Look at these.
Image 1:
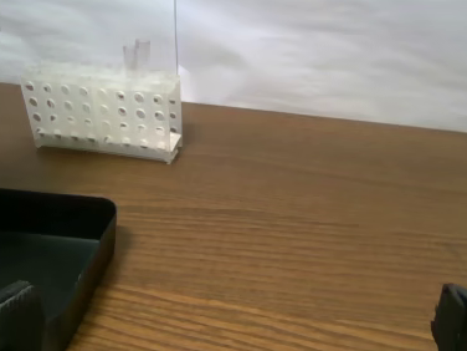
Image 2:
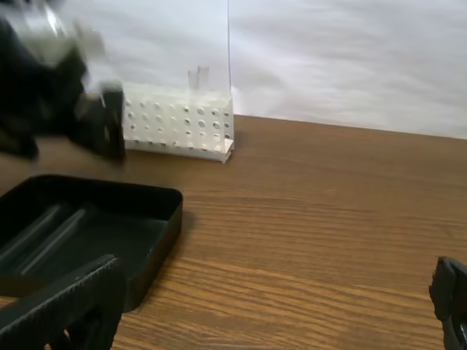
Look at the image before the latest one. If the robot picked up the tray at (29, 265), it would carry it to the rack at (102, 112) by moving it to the right in the frame.
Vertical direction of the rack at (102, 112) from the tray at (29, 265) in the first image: up
